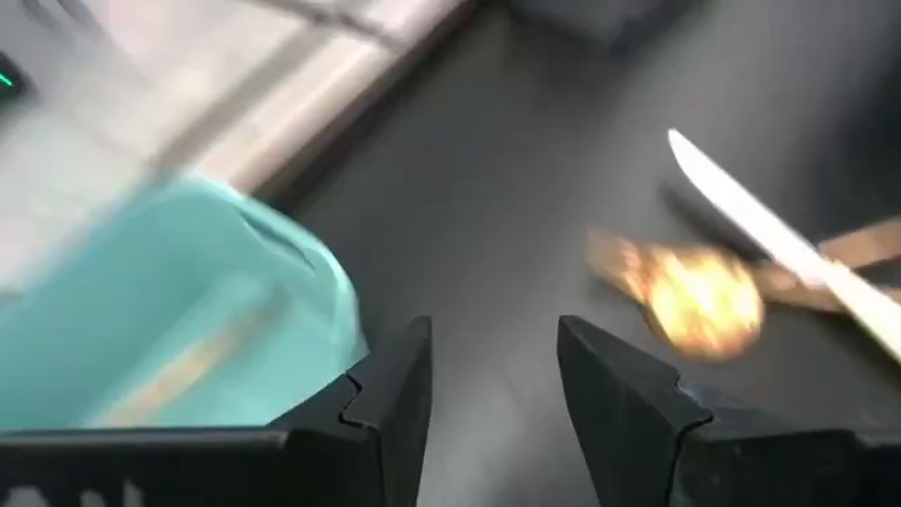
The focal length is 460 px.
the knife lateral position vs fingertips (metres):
right 0.18
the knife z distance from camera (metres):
0.21
